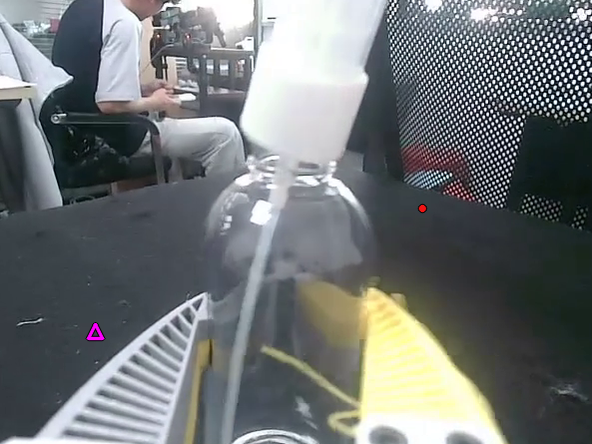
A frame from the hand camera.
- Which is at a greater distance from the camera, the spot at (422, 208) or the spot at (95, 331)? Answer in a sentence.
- The spot at (422, 208) is the farther one.
